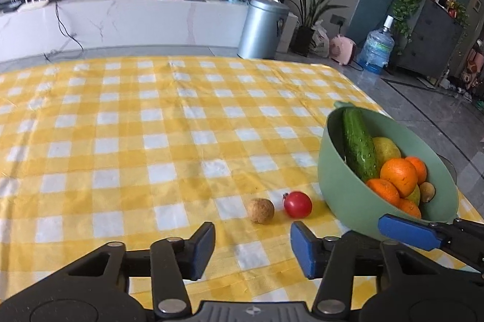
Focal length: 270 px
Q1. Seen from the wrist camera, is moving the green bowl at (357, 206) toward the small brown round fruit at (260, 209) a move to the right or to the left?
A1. left

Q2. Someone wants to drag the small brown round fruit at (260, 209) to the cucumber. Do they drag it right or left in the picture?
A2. right

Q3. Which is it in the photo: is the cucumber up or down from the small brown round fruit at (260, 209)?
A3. up

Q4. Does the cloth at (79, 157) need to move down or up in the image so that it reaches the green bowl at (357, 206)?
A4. down

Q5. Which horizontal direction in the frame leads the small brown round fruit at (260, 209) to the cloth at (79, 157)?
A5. left

